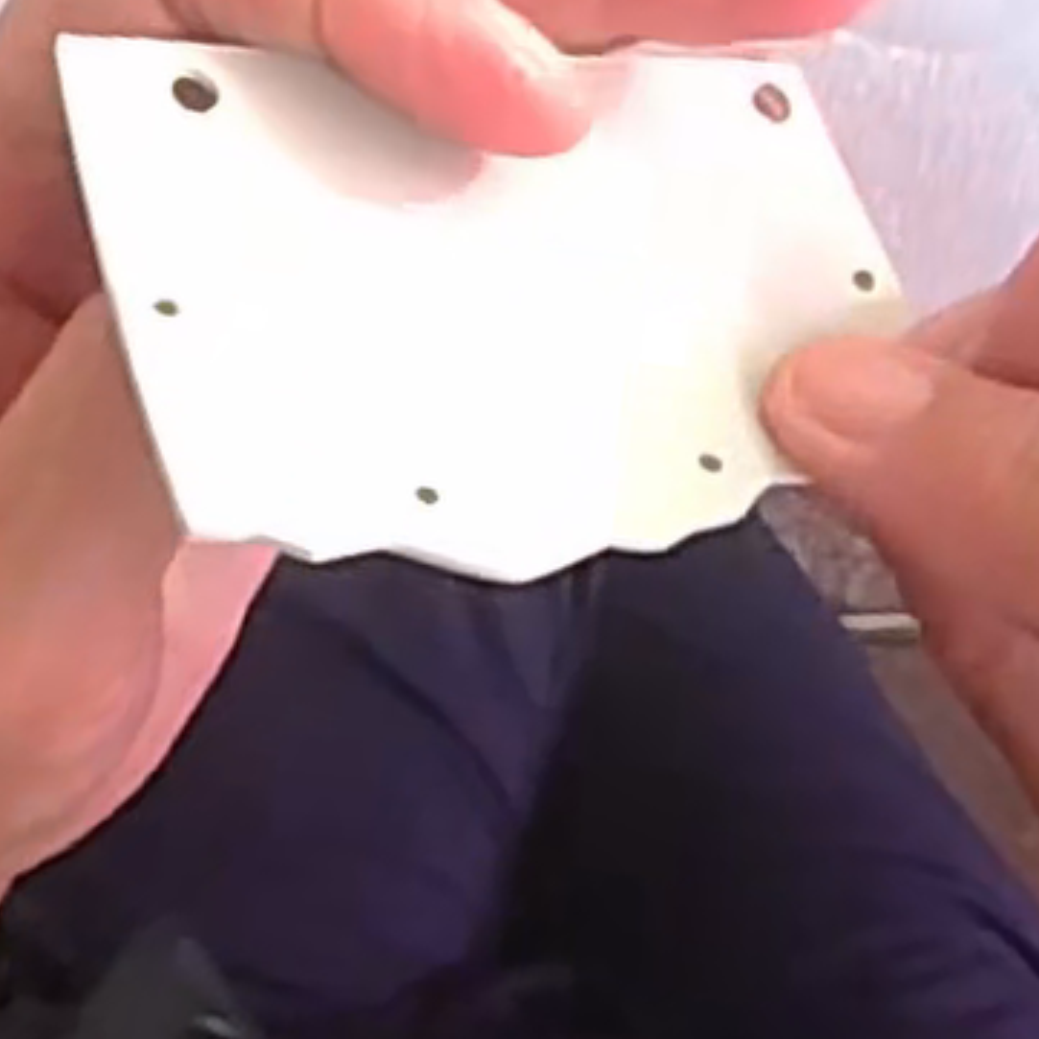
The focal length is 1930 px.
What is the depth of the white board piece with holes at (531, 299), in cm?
18.0
